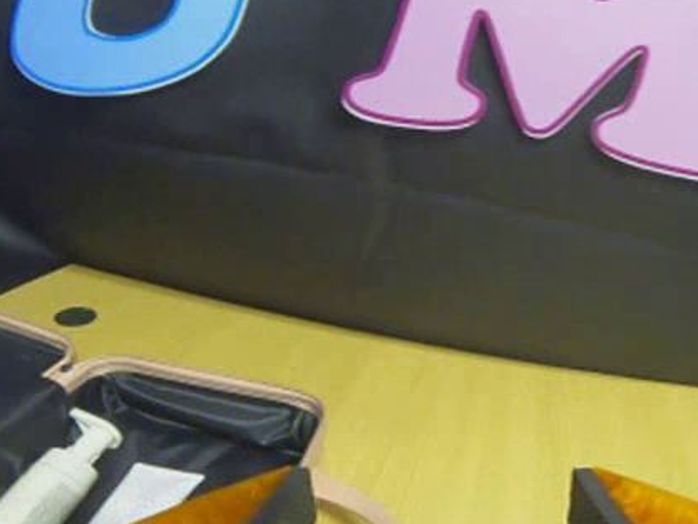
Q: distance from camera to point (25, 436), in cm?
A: 29.6
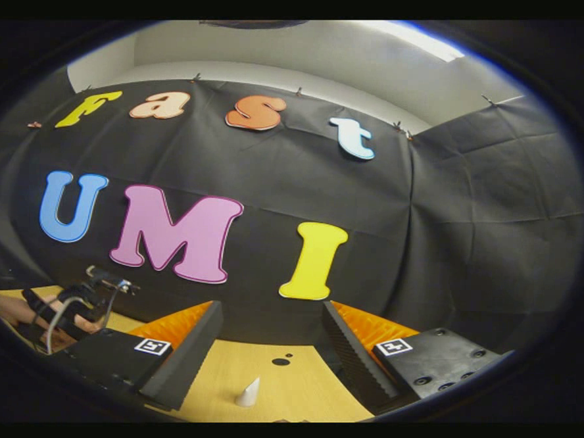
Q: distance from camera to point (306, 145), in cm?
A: 63.1
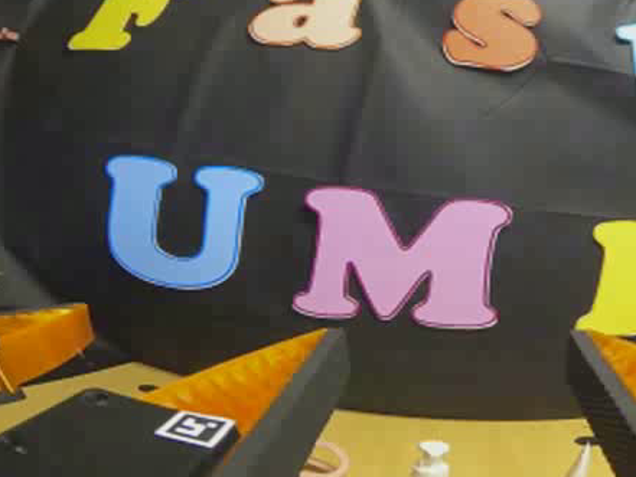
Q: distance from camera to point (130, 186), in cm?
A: 82.7
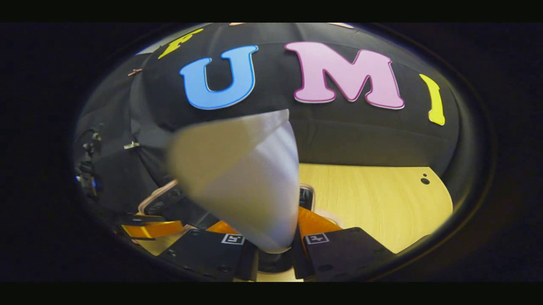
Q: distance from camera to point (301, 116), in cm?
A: 37.5
